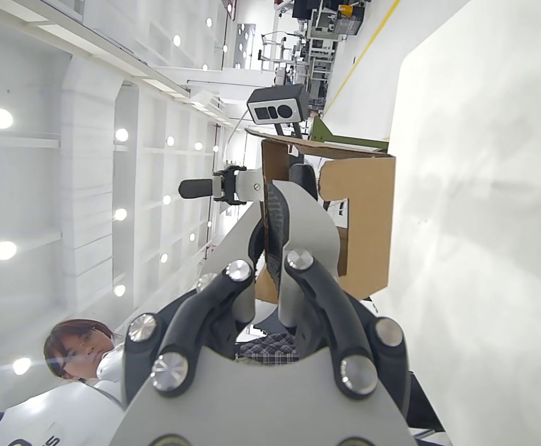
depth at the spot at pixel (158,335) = 0.075 m.
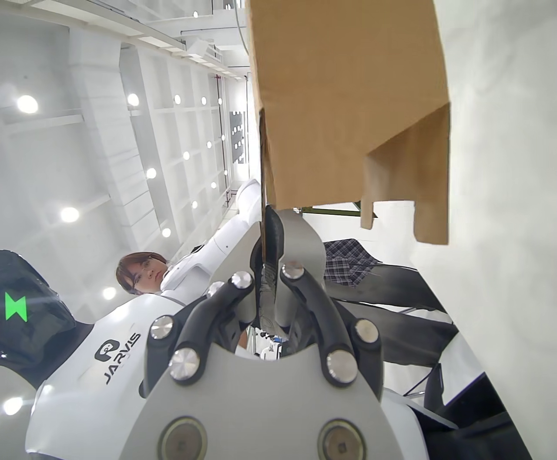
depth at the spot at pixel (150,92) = 4.513 m.
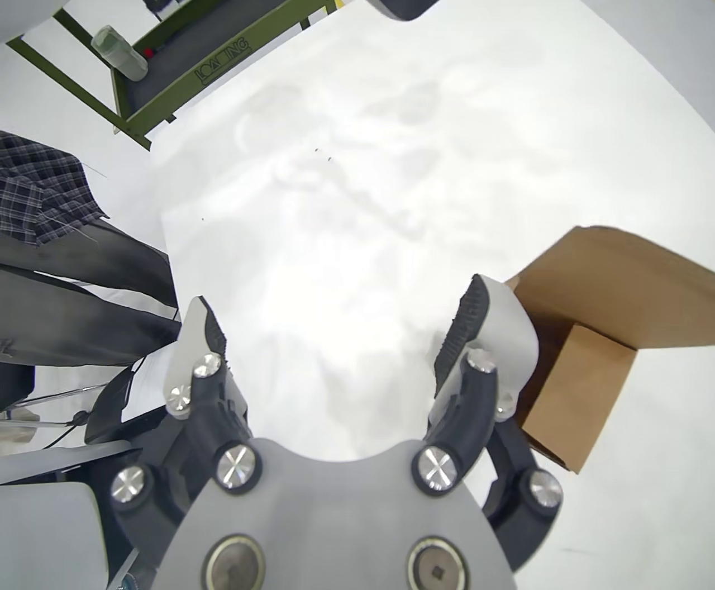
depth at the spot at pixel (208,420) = 0.069 m.
